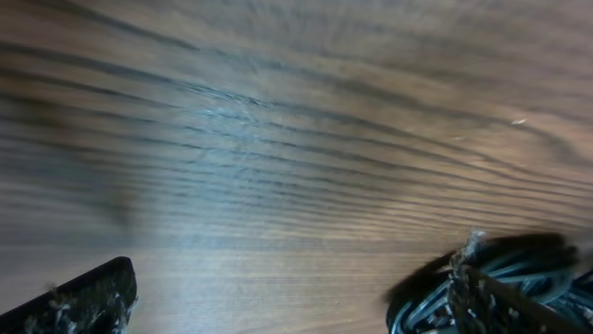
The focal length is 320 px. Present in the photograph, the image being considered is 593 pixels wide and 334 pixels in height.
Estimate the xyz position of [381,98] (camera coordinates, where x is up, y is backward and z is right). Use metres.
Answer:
(0.017, -0.081, 0.021)

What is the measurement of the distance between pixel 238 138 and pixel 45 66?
0.135 ft

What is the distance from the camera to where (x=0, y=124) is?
0.221ft

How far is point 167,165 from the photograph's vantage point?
8.5 cm

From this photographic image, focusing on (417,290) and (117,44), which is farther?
(417,290)

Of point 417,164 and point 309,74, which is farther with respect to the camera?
point 417,164

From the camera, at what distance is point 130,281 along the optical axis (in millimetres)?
93

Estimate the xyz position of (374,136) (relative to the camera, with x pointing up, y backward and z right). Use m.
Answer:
(0.009, -0.091, 0.022)

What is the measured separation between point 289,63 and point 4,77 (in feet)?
0.18

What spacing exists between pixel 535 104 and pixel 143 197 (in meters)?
0.12

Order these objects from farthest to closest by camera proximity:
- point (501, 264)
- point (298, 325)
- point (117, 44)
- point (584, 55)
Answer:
point (298, 325)
point (501, 264)
point (584, 55)
point (117, 44)

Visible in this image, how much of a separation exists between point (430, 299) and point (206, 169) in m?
0.15

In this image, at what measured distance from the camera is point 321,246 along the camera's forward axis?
0.13 m

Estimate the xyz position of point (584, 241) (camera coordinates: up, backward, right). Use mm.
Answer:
(-43, -187, 168)

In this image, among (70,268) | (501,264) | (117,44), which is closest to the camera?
(117,44)

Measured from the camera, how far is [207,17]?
60 millimetres

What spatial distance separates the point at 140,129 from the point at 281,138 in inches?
1.34

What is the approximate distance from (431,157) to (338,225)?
0.04 m

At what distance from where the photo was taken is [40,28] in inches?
2.20

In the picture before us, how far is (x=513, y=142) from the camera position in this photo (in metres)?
0.10

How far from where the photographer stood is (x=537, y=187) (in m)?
0.13

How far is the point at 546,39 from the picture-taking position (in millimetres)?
77

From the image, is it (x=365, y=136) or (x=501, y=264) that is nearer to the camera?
(x=365, y=136)
